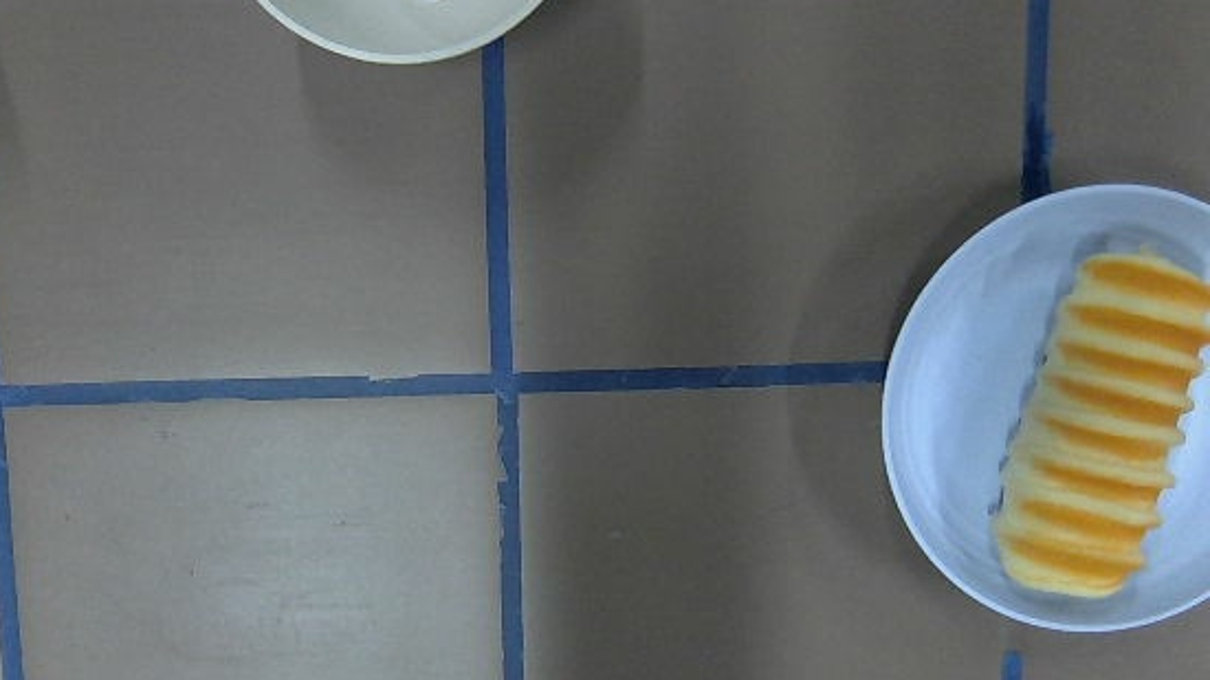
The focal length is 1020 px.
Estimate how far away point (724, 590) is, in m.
0.49
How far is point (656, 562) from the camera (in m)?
0.49
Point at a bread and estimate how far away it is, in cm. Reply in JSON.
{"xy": [1085, 476], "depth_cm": 43.8}
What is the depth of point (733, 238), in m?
0.47
